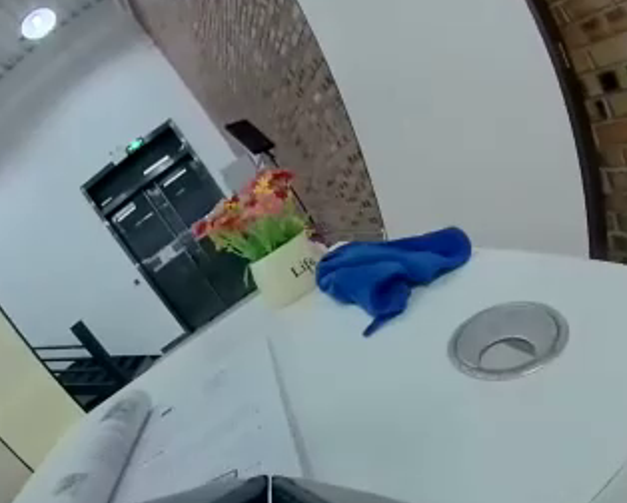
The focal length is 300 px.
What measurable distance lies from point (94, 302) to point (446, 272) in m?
5.681

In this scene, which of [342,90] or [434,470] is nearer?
[434,470]

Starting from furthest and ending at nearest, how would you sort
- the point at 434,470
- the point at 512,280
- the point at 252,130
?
the point at 252,130
the point at 512,280
the point at 434,470

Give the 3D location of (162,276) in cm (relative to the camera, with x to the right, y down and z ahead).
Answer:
(-261.0, 34.7, 484.8)

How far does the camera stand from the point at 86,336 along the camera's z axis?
323.2 cm

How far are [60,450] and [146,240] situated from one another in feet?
16.487

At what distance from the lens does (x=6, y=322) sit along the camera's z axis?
4.896 ft

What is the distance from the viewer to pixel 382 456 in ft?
0.391

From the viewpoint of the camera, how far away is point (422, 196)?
1.054 meters

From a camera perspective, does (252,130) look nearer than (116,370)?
Yes

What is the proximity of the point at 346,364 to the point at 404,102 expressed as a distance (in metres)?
0.977

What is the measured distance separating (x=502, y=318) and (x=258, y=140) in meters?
2.697

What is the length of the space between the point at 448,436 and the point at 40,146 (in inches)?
254.54

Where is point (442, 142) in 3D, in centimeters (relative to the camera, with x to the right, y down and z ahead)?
(37.2, -32.4, 87.3)

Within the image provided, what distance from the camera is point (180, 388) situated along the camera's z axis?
343mm

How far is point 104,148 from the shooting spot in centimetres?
446.2

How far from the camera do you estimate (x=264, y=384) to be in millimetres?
243

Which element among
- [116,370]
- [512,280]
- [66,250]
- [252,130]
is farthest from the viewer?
[66,250]

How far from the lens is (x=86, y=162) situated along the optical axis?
4.361 meters

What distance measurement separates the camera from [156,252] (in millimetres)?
4820

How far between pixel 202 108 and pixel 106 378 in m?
4.695

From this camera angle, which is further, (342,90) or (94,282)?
(94,282)

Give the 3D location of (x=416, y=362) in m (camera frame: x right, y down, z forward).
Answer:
(0.065, 0.065, 0.173)
